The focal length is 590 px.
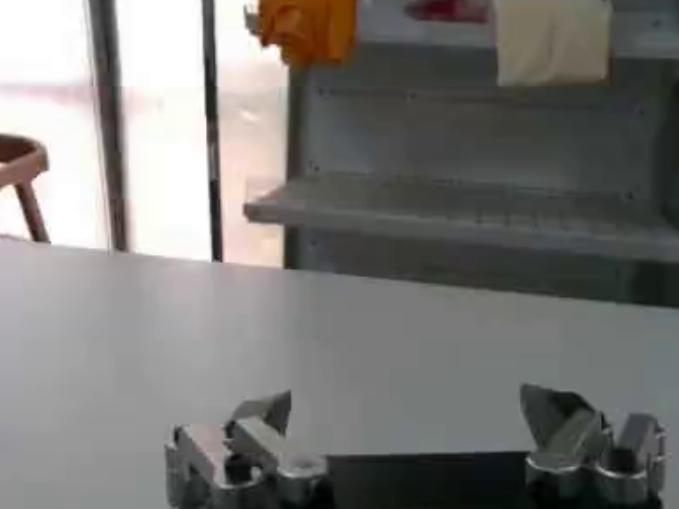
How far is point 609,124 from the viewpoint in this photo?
52.89 inches

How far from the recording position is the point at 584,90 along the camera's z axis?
1.338 m

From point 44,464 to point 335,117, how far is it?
1275 mm

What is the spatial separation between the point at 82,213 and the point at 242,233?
0.631 metres

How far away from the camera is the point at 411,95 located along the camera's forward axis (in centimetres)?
144.6

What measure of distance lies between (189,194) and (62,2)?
0.687 m

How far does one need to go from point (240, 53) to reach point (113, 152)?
1.791ft

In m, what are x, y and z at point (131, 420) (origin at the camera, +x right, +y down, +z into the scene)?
(-0.129, 0.104, 0.374)

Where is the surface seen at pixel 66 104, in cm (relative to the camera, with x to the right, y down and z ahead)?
(-87.5, -48.1, 199.6)

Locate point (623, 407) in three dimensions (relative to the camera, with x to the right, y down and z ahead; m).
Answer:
(0.200, 0.108, 0.389)

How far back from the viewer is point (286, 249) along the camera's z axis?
1.620m

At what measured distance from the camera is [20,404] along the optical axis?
390mm

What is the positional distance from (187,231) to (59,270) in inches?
53.51

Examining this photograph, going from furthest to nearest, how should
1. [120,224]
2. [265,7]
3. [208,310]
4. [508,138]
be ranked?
[120,224] > [508,138] > [265,7] > [208,310]

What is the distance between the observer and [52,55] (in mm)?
1963

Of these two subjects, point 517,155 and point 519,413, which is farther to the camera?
point 517,155

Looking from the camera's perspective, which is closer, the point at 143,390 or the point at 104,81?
the point at 143,390

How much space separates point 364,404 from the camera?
39.3cm

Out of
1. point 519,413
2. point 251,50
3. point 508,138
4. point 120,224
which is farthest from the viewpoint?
point 120,224

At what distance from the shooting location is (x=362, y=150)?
1.514m

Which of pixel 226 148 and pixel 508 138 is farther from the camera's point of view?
pixel 226 148

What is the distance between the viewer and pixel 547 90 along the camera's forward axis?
1359 mm

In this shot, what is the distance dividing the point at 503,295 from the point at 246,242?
4.406ft
